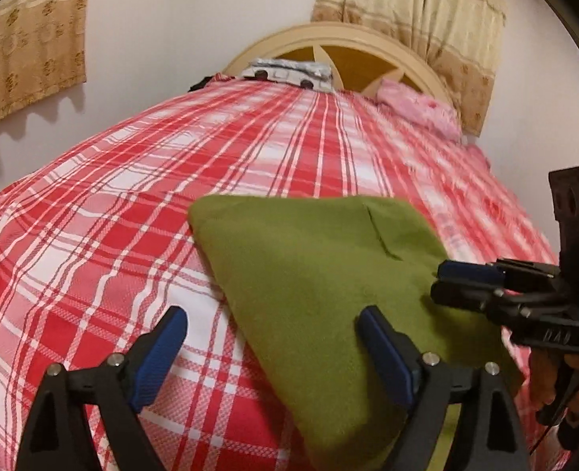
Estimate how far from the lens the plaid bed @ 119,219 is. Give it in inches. 8.0 in
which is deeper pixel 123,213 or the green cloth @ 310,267 pixel 123,213
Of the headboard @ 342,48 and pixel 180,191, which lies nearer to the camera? pixel 180,191
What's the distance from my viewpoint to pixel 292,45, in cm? 133.7 cm
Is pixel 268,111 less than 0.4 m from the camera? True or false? false
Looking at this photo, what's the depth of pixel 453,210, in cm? 39.6 cm
